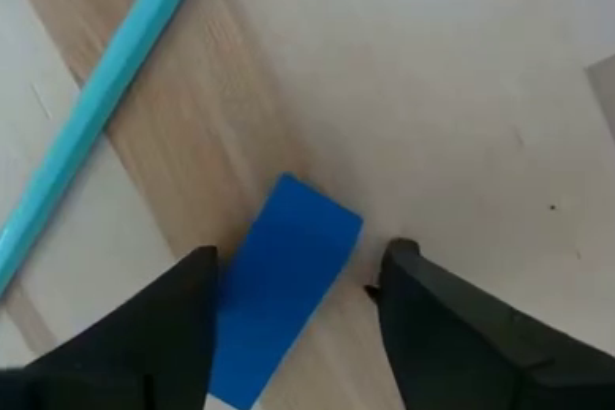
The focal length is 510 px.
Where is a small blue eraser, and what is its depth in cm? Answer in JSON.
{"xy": [290, 258], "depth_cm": 9.4}
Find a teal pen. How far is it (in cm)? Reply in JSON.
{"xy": [128, 59], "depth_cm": 8.9}
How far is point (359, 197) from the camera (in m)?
0.093
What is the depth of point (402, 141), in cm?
9.0
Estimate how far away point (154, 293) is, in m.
0.079
